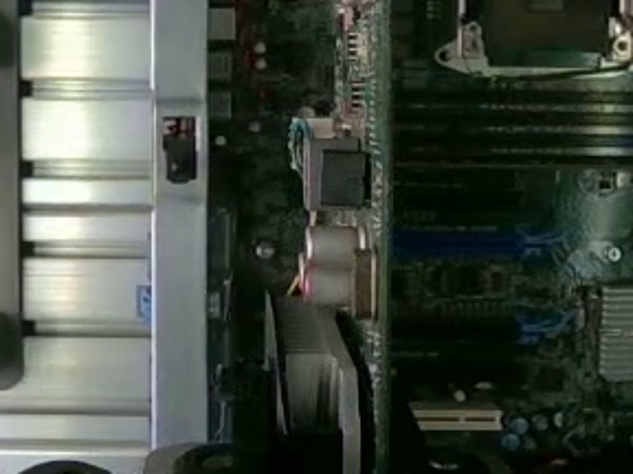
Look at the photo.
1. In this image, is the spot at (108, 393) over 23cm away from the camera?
yes
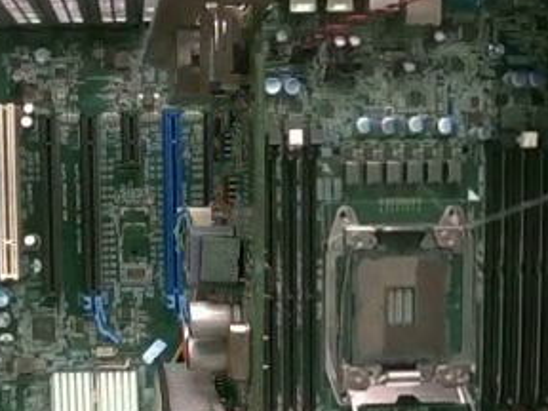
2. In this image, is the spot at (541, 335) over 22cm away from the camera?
yes
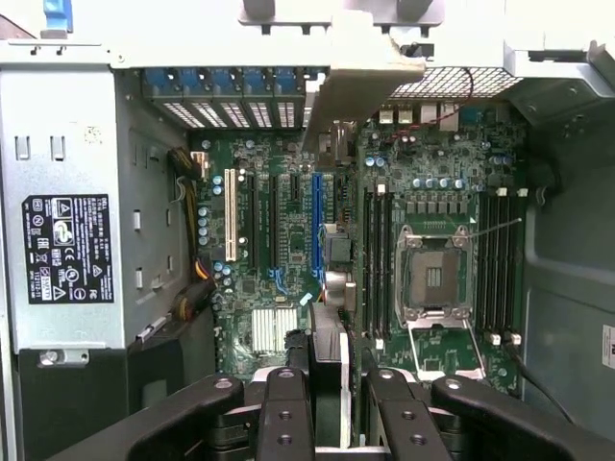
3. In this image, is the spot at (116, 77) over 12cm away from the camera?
yes
